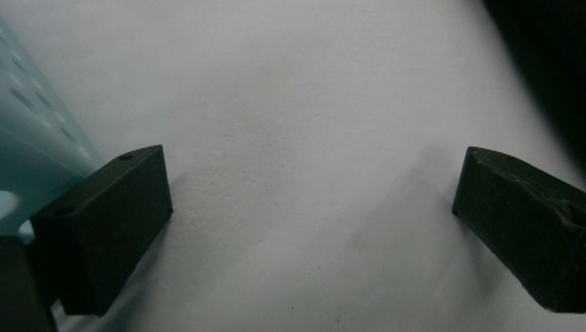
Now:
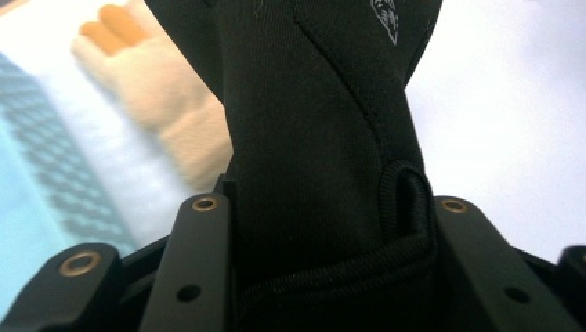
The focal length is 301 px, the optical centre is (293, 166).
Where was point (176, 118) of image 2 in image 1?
out of view
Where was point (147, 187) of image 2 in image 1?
out of view
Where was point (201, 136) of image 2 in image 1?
out of view
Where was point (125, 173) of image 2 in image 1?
out of view
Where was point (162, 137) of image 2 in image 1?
out of view
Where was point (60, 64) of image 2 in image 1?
out of view
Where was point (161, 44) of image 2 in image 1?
out of view
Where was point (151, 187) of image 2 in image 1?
out of view
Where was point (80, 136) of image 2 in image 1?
out of view
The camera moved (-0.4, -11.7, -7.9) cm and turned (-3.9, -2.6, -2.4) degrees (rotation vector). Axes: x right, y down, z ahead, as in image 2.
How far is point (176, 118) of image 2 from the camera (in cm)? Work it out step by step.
Same point in image 1: out of view, so can't triangulate
Depth by eye ≈ 20.5 cm
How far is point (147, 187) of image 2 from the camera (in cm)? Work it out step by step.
Same point in image 1: out of view, so can't triangulate
Depth by eye ≈ 21.5 cm
